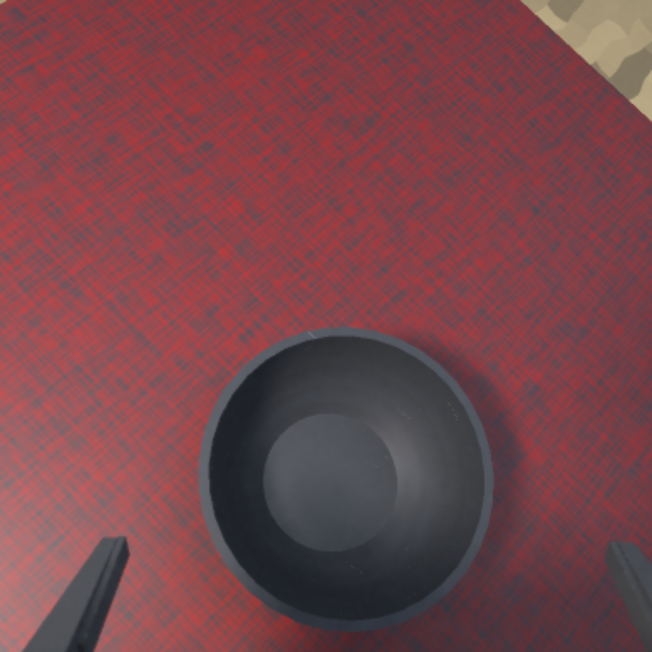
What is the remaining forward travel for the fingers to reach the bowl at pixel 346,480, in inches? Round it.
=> roughly 3 inches
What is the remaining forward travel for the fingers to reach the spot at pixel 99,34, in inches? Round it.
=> roughly 8 inches
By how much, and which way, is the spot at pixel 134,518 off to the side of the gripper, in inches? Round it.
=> 3 inches left
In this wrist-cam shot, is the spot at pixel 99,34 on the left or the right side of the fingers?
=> left
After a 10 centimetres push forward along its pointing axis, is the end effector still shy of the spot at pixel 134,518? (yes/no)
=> no
